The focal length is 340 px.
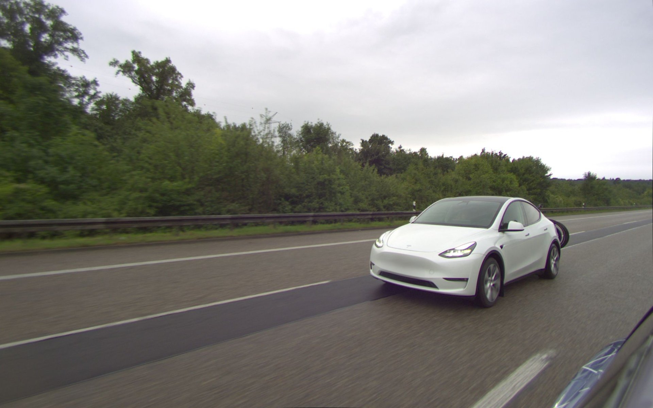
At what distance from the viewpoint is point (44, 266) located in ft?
23.6

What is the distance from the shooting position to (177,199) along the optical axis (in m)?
14.9

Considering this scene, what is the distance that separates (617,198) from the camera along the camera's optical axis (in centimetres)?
7469

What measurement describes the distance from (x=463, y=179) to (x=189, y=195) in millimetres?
27885

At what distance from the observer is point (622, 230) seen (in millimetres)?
17788

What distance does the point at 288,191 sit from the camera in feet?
63.9

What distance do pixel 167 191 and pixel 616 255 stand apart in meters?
16.2

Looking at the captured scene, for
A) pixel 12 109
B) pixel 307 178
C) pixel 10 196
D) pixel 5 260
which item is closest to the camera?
pixel 5 260

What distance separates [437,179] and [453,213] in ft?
96.6

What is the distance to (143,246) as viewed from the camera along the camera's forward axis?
10411mm

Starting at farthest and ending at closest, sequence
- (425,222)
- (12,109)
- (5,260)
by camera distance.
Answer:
(12,109), (5,260), (425,222)

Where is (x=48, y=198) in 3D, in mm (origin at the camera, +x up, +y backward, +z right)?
(63, -12050, -9772)

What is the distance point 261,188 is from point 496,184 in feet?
98.6

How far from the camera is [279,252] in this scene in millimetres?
9469

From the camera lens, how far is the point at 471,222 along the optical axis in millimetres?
6049

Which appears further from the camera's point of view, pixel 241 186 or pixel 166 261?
pixel 241 186

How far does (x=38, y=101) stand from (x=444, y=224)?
17203 mm

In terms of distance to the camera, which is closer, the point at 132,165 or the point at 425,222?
the point at 425,222

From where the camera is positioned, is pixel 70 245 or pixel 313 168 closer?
pixel 70 245

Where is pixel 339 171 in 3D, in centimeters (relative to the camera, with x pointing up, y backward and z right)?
(208, -2557, 134)

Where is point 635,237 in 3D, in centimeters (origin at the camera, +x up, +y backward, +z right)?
(-152, -1416, 1313)

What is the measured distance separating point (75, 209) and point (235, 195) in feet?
23.1

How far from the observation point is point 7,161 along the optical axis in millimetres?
12965
